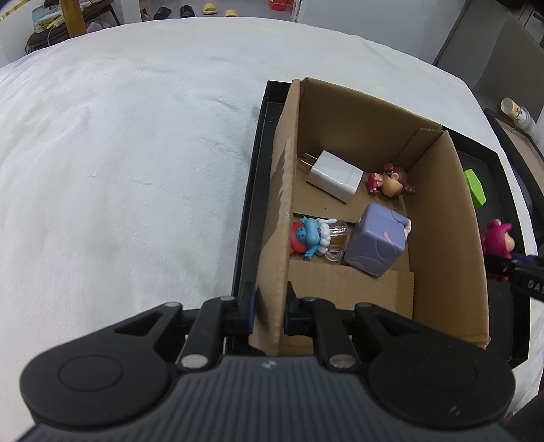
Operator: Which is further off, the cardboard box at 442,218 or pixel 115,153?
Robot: Pixel 115,153
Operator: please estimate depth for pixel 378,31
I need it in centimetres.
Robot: 109.9 cm
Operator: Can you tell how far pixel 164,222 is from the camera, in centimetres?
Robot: 22.6 cm
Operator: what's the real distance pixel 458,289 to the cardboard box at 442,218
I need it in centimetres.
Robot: 6.5 cm
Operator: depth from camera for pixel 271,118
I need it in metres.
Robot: 0.288 m
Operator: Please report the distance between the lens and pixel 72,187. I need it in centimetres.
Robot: 23.2 cm
